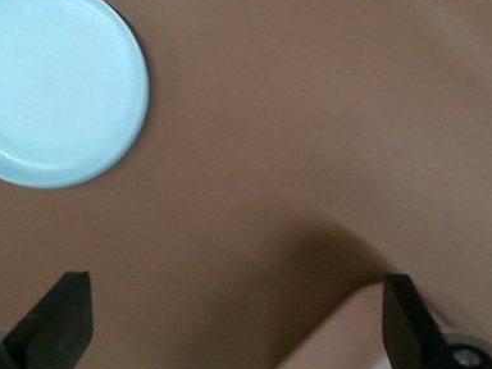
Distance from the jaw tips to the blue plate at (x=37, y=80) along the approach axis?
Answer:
28.8 centimetres
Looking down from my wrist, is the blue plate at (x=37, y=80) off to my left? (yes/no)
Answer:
yes
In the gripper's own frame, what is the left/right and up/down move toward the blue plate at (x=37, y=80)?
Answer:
left by 19.7 centimetres; up by 6.7 centimetres
